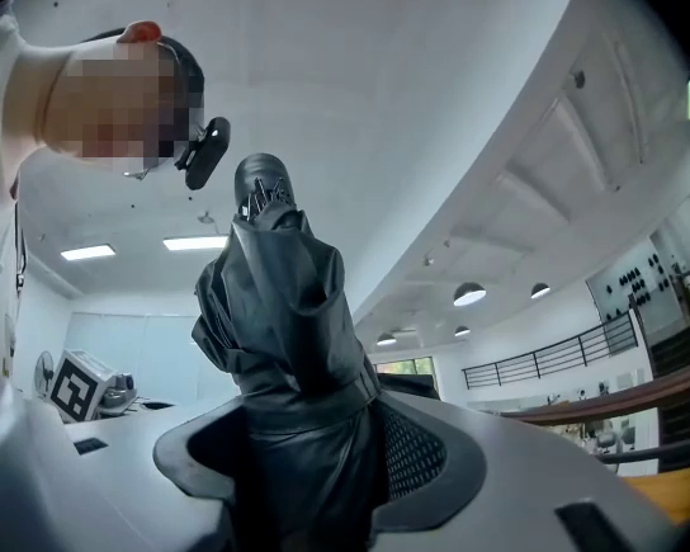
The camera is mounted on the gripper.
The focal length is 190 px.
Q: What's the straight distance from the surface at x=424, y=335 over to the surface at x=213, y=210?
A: 6.05 metres
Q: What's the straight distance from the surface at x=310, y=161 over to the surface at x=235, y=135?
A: 0.93 metres
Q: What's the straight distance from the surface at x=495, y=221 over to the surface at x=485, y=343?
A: 4.85 metres
